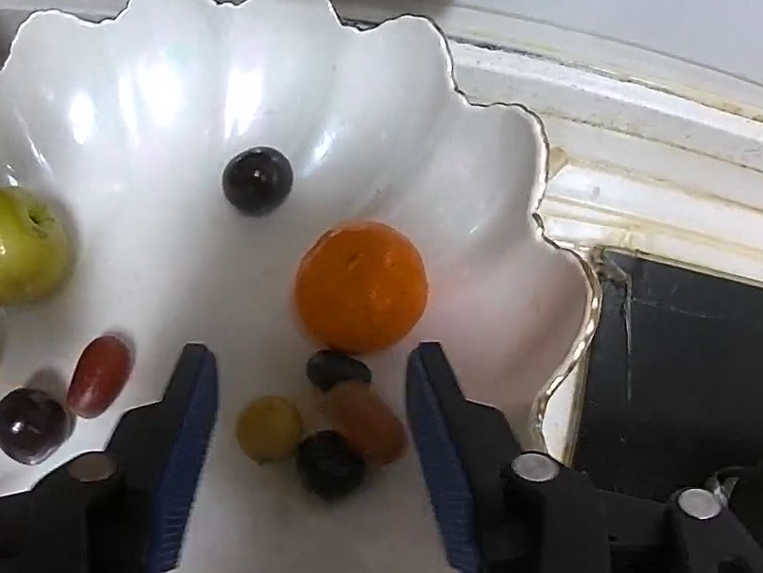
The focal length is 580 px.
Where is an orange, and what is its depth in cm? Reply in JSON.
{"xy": [361, 283], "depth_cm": 18.3}
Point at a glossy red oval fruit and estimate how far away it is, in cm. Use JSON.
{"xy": [103, 367], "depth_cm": 19.2}
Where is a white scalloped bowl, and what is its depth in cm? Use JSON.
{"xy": [123, 119], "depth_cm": 26.0}
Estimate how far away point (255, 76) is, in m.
0.256
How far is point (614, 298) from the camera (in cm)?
20.8
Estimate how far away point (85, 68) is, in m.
0.250
